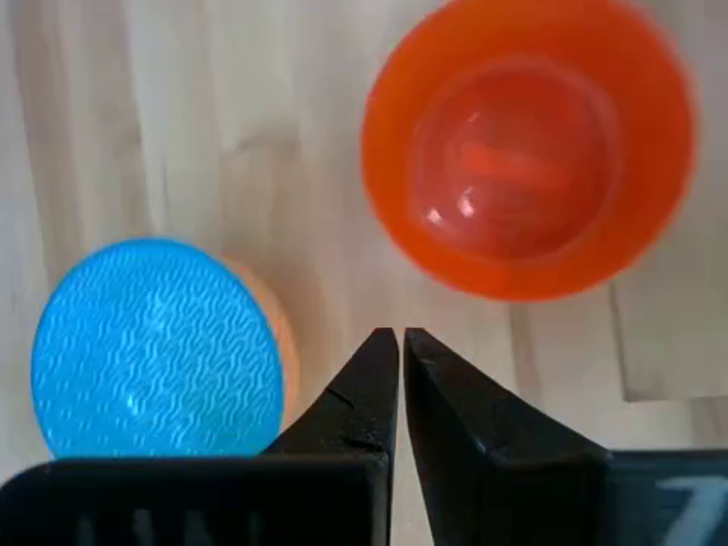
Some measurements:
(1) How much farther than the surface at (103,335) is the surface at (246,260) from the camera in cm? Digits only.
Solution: 4.6
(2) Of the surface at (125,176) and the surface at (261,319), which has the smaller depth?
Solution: surface at (261,319)
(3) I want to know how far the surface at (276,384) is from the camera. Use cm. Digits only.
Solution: 18.5
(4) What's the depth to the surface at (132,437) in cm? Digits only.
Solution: 20.2
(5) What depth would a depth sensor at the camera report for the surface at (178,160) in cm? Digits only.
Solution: 25.8
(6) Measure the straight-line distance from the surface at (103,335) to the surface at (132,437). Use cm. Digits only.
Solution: 4.3
